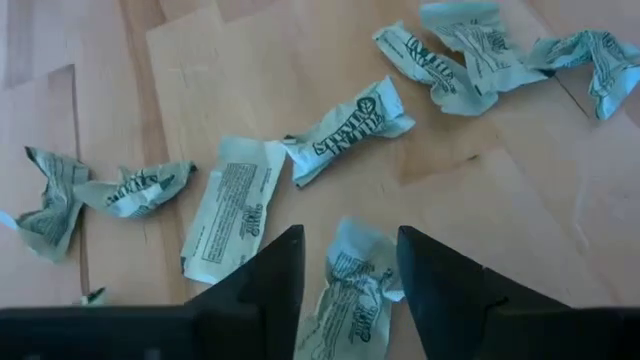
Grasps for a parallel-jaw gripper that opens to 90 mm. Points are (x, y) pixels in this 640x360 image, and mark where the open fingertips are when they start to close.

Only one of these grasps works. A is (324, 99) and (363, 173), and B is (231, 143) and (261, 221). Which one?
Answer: A

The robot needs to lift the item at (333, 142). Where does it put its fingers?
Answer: [[316, 99], [356, 183]]

